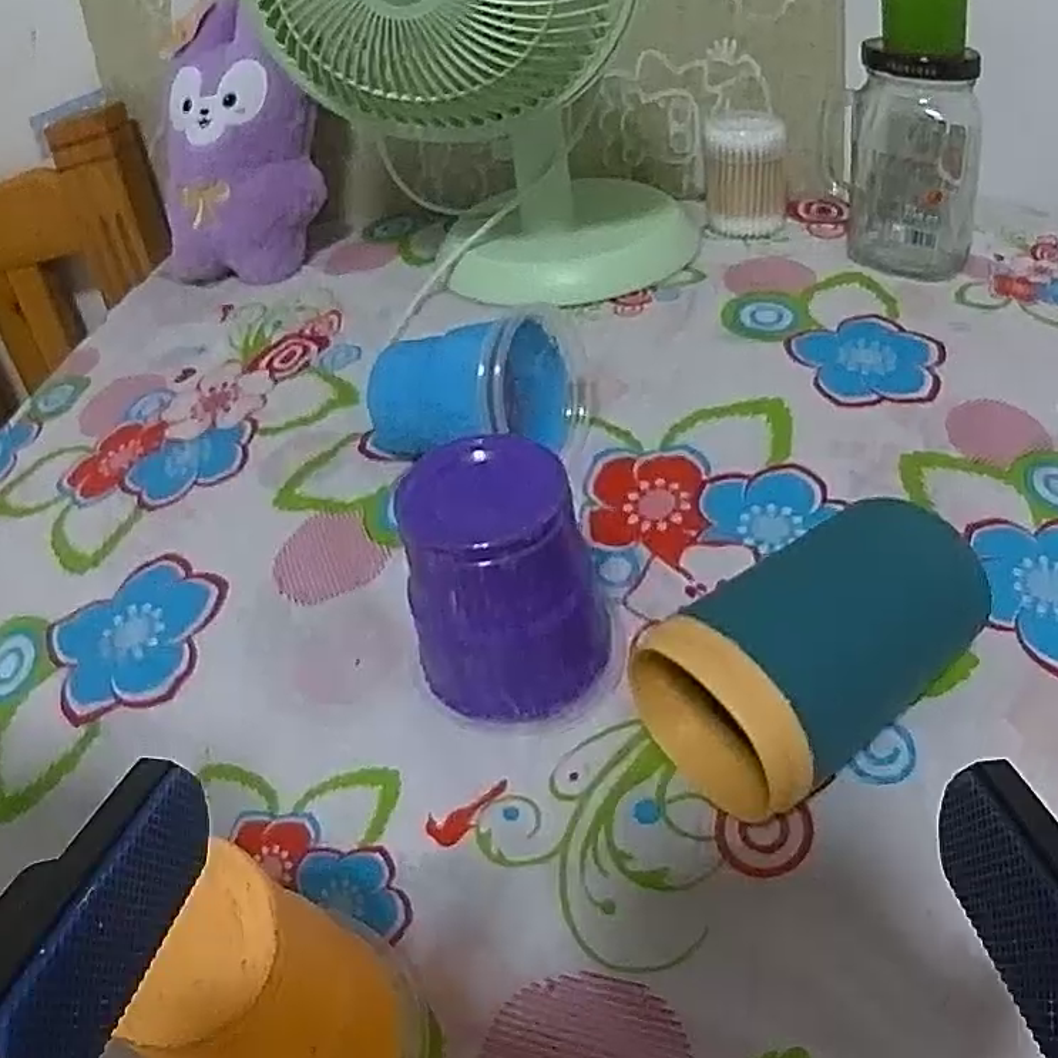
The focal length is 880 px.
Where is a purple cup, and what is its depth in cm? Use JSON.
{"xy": [500, 580], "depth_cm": 25.2}
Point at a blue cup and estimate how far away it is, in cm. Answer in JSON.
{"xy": [469, 388], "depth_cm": 34.9}
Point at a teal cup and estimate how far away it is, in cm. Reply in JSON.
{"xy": [818, 669], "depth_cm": 23.0}
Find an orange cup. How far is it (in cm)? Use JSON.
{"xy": [276, 1011], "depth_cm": 15.3}
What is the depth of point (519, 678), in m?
0.28
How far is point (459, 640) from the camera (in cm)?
26.7
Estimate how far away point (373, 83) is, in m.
0.41
